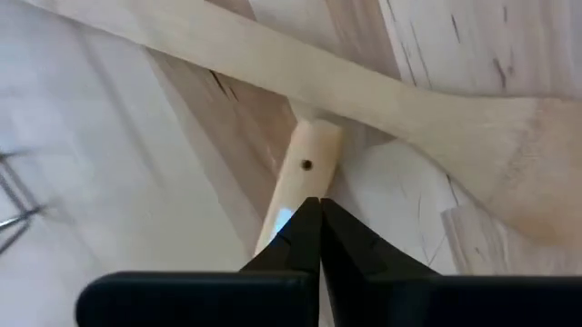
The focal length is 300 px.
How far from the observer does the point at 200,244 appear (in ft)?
0.453

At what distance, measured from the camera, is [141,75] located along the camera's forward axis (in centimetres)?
11.7

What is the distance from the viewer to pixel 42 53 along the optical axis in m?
0.114

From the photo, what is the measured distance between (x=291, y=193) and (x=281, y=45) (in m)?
0.059

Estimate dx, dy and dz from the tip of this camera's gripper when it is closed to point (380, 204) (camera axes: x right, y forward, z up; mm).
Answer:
(29, 23, 2)

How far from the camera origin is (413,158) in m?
0.127

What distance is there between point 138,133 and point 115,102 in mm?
15

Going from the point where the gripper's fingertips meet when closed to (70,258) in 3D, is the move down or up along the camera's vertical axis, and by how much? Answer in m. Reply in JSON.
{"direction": "down", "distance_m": 0.025}

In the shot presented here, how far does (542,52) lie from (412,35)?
0.174ft

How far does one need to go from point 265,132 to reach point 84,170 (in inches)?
3.22

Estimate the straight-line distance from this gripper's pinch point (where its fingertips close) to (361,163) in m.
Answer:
0.033

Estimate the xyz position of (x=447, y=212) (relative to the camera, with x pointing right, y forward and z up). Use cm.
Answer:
(7.1, 13.5, -2.1)

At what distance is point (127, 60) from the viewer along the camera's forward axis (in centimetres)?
11.5

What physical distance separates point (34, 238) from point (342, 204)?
5.65 inches

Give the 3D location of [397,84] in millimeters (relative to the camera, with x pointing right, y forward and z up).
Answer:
(42, 118, 33)

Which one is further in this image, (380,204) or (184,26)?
(380,204)

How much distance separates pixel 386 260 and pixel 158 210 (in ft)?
0.351

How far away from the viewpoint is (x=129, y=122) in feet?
0.399

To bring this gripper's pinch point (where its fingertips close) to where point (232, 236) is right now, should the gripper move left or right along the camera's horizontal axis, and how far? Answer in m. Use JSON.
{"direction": "left", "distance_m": 0.038}

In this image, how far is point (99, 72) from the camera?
11.6cm

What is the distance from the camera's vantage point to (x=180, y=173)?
0.420 ft

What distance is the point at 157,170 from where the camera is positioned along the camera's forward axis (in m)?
0.128

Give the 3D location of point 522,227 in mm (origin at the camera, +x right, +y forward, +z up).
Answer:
(108, 137, -29)
